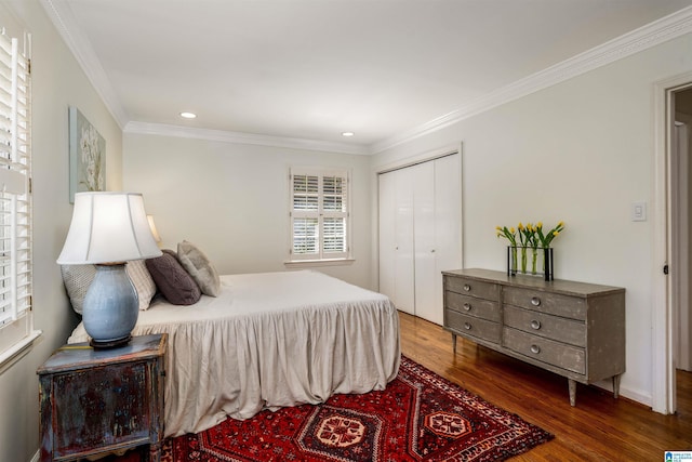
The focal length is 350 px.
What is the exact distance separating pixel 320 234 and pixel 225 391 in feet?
10.1

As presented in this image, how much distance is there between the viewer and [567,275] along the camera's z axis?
2.75m

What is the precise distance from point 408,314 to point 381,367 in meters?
2.29

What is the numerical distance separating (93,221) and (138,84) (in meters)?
2.01

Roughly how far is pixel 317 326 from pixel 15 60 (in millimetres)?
1994

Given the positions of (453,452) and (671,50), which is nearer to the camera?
(453,452)

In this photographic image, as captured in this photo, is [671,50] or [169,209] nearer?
[671,50]

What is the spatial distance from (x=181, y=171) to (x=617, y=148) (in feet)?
14.2

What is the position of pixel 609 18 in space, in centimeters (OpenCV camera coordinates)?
(159, -128, 213)

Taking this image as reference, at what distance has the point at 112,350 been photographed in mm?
1597

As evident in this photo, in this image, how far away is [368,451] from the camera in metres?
1.83

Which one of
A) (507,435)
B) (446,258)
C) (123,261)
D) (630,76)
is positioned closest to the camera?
(123,261)

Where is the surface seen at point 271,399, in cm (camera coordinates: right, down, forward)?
(-47, 108, 225)

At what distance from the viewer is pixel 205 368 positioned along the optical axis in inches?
82.2

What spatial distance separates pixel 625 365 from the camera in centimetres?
239

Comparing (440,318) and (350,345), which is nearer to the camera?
(350,345)

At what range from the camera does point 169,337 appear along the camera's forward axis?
203cm

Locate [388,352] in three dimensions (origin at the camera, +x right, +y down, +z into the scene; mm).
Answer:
(316, 897, 2613)

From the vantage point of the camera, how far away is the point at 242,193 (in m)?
4.63

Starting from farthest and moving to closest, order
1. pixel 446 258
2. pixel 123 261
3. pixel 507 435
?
pixel 446 258 → pixel 507 435 → pixel 123 261

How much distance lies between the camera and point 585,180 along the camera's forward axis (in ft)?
8.61

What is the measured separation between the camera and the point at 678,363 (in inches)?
114

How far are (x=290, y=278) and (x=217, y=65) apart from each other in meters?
1.99
